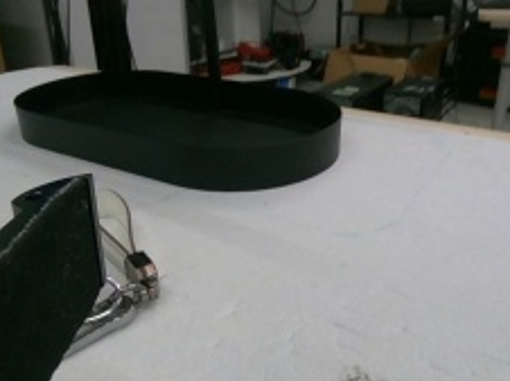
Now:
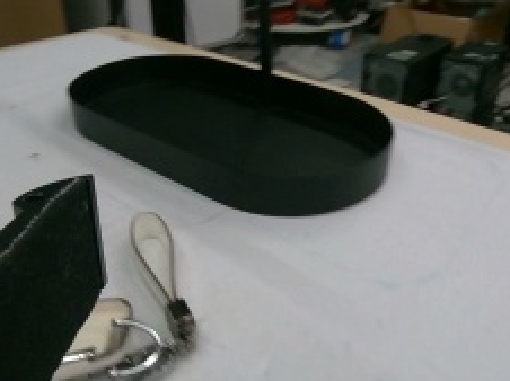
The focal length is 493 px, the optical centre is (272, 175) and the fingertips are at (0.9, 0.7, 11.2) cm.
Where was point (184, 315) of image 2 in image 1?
[145, 265]
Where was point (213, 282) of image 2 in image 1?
[173, 246]
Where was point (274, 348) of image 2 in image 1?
[239, 292]
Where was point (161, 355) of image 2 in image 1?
[122, 302]
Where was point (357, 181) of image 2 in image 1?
[312, 153]
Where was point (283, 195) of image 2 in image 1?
[241, 167]
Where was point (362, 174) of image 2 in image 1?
[316, 146]
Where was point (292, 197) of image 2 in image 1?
[250, 169]
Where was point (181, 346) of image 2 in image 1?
[143, 293]
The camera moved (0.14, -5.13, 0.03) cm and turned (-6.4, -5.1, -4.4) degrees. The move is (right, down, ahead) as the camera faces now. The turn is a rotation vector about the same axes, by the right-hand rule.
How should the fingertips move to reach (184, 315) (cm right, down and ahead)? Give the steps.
Same point in image 1: (145, 265)
Lens distortion: small
With the camera's turn undone = (145, 265) rotated by (6.4, 5.1, 4.4) degrees = (188, 200)
Disparity in y = 200 - 315 = -115 px
Pixels from centre = 200 - 175 = 25 px
Depth = (focal length * move down - pixels from centre * move ahead) / disparity = (493 * (-5.13) - 25 * 0.03) / (-115) = (-2529.09 - 0.75) / (-115) = -2529.84 / (-115) = 22.0 cm
Right of the camera = (x - centre x) * depth / focal length = (184 - 272) * 22.0 / 493 = -3.9 cm
Down from the camera = (y - centre y) * depth / focal length = (315 - 175) * 22.0 / 493 = 6.2 cm
Offset = (right, down, depth) - fingertips = (-3.9, 6.2, 22.0) - (0.9, 0.7, 11.2) = (-4.8, 5.5, 10.8) cm
Between the fingers? no
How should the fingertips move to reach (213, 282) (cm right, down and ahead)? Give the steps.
Same point in image 1: (173, 246)
Lens distortion: small
With the camera's turn undone = (173, 246) rotated by (6.4, 5.1, 4.4) degrees = (216, 184)
Disparity in y = 184 - 282 = -98 px
Pixels from centre = 184 - 175 = 9 px
Depth = (focal length * move down - pixels from centre * move ahead) / disparity = (493 * (-5.13) - 9 * 0.03) / (-98) = (-2529.09 - 0.27) / (-98) = -2529.36 / (-98) = 25.8 cm
Right of the camera = (x - centre x) * depth / focal length = (213 - 272) * 25.8 / 493 = -3.1 cm
Down from the camera = (y - centre y) * depth / focal length = (282 - 175) * 25.8 / 493 = 5.6 cm
Offset = (right, down, depth) - fingertips = (-3.1, 5.6, 25.8) - (0.9, 0.7, 11.2) = (-4.0, 4.9, 14.6) cm
Between the fingers? no
